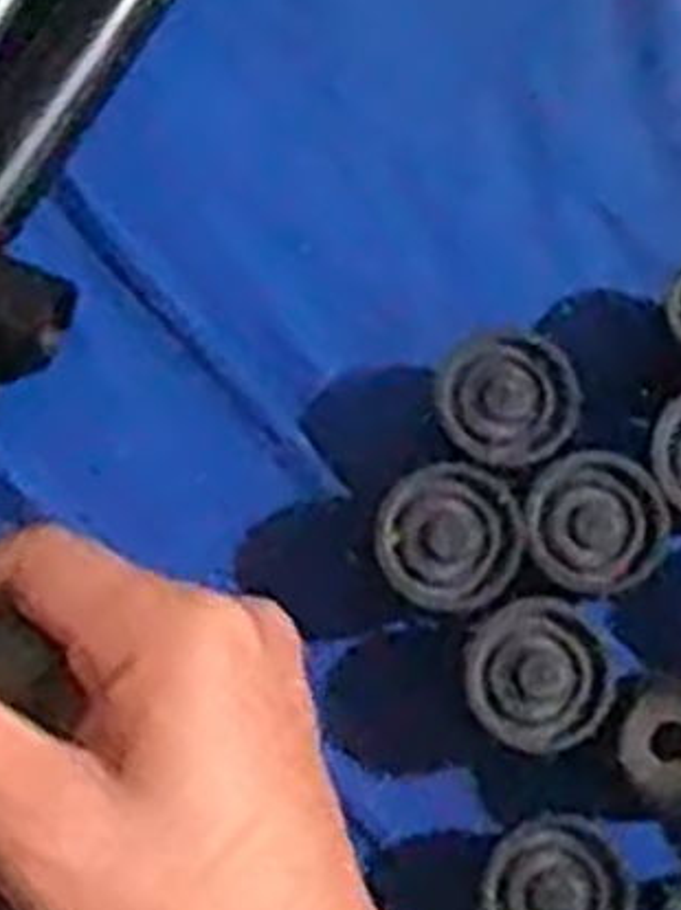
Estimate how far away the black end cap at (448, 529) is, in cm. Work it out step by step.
Edge pixels: (448, 462), (448, 615)
Actual span ≈ 3.9 cm
Span in pixels = 615 − 462 = 153 px
Focal length ≈ 1690 px
Distance = focal length × actual span / span in pixels = 1690 × 3.9 / 153 = 43.1 cm
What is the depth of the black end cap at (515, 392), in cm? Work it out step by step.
Edge pixels: (432, 400), (581, 400)
Actual span ≈ 3.9 cm
Span in pixels = 581 − 432 = 149 px
Distance = focal length × actual span / span in pixels = 1690 × 3.9 / 149 = 44.2 cm
